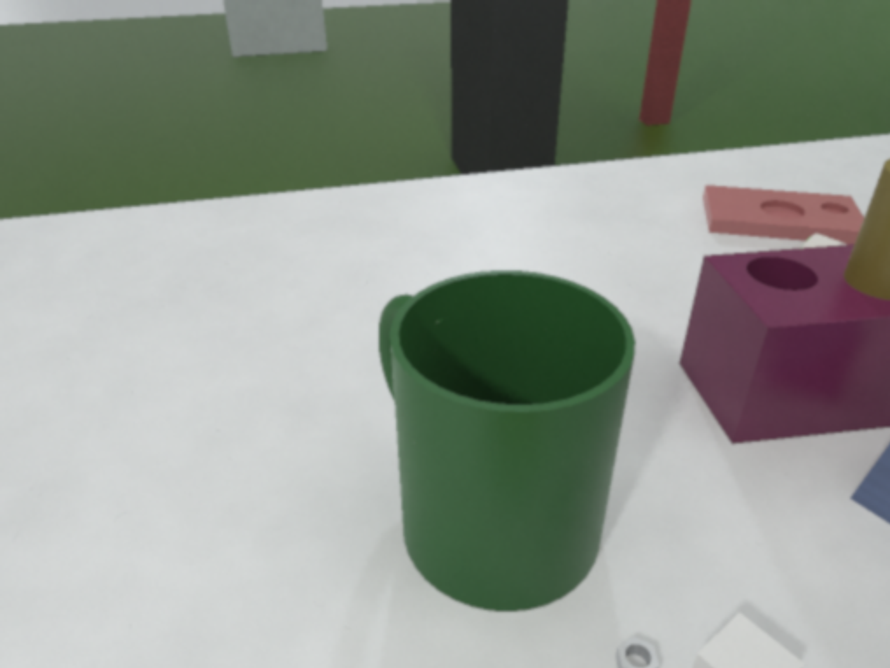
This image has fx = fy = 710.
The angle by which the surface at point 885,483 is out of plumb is 40°.
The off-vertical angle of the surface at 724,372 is 0°.
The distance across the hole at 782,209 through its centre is 0.031 m.
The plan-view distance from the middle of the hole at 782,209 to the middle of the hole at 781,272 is 0.209 m.
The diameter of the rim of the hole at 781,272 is 0.032 m.
